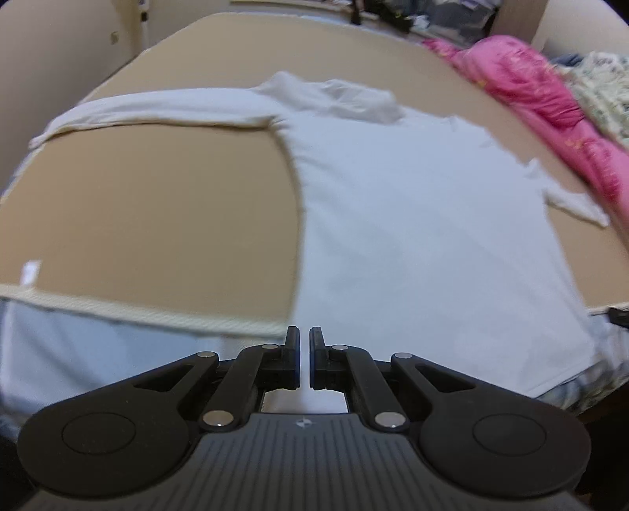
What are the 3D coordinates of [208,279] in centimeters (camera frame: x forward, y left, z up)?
(23.9, 7.9, -1.0)

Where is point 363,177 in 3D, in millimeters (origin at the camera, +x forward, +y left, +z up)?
(345, -73, 108)

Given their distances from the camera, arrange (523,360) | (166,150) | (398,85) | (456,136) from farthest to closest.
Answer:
1. (398,85)
2. (456,136)
3. (166,150)
4. (523,360)

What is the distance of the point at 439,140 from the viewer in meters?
0.443

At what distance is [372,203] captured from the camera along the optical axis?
320 millimetres

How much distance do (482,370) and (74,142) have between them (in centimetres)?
60.0

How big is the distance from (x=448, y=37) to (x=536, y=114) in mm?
1553

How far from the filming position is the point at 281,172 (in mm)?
332

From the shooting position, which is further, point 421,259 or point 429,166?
point 429,166

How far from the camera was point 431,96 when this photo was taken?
2.071 ft

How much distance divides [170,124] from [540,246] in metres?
0.586

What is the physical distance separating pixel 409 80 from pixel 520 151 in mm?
365

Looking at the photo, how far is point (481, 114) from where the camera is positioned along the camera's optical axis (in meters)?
0.667

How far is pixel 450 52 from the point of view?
1.159 meters

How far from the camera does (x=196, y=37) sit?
2.289ft

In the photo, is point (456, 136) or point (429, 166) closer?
point (429, 166)

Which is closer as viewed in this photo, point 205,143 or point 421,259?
point 421,259

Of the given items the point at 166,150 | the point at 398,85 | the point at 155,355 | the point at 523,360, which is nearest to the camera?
the point at 155,355

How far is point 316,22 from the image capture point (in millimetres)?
1070

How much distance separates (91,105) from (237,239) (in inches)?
17.35

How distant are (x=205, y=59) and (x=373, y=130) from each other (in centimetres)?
45.7

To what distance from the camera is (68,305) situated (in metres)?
0.198

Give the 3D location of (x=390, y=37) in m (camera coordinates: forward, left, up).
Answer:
(1.194, -0.468, 1.236)
